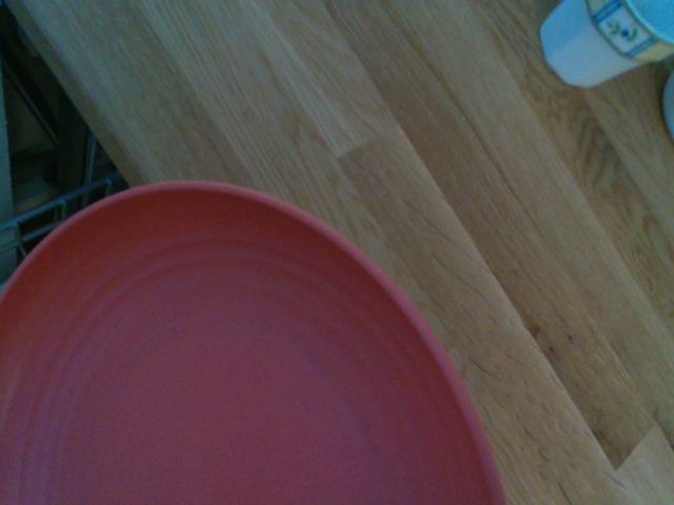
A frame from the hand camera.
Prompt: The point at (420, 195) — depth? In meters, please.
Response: 0.376 meters

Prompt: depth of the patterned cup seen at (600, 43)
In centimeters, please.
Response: 40.9 centimeters

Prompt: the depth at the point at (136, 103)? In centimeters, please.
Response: 31.3 centimeters

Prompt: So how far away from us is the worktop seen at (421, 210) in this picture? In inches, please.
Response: 14.7 inches

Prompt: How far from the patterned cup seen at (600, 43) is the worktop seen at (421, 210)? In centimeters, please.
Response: 16.4 centimeters

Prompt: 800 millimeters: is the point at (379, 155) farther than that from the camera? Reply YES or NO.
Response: NO

